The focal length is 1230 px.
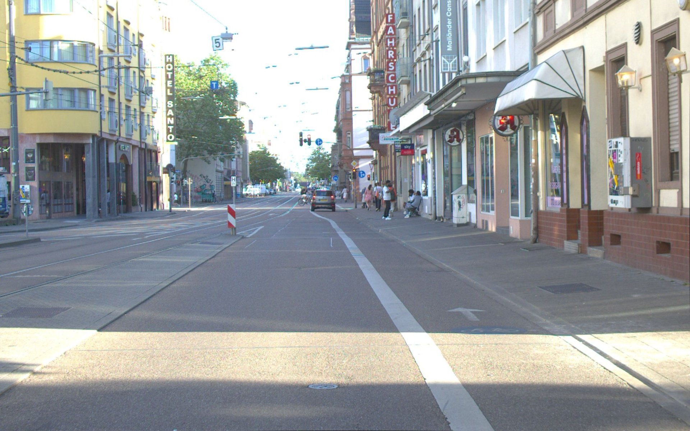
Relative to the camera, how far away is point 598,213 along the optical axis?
21.7 m

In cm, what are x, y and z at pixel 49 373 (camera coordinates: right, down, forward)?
(-234, 129, 985)

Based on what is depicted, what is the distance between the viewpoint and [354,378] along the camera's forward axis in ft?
31.5

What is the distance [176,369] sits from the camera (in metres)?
10.2

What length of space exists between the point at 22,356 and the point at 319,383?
2911 mm

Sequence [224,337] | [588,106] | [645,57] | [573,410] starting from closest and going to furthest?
[573,410], [224,337], [645,57], [588,106]

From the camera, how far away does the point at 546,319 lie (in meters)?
13.7

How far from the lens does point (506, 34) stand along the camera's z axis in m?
32.9

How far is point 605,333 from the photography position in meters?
12.1

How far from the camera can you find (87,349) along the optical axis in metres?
11.4

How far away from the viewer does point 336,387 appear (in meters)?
9.28

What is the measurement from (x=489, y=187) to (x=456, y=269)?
1449 cm

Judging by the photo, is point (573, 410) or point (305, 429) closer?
point (305, 429)

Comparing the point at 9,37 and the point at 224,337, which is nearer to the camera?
the point at 224,337

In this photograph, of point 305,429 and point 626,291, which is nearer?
point 305,429

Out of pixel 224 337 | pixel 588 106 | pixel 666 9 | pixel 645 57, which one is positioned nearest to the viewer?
pixel 224 337

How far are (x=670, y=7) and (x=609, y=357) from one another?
7916 millimetres

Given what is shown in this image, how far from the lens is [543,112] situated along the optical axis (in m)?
26.4

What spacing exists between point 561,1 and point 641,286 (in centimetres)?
948

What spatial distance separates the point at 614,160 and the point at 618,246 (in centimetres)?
218

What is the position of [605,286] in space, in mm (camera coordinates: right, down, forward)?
(3624, 1023, 16958)

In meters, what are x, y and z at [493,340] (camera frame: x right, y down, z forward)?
(1.44, 1.23, 11.74)

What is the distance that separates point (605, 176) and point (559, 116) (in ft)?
16.0
